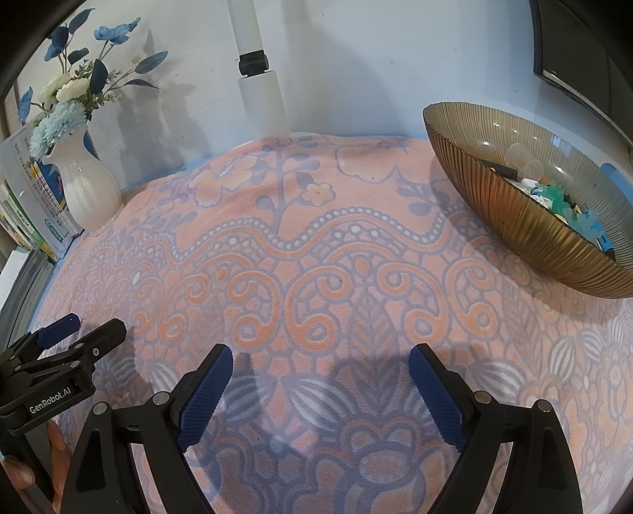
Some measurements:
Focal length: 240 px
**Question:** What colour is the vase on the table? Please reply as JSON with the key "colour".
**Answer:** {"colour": "white"}

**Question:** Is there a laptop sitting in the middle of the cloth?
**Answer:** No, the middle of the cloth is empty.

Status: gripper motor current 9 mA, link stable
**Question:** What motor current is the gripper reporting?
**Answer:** 9 mA

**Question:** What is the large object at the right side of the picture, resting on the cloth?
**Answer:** A ribbed, gold-brown bowl

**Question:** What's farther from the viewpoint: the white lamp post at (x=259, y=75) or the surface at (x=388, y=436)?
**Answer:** the white lamp post at (x=259, y=75)

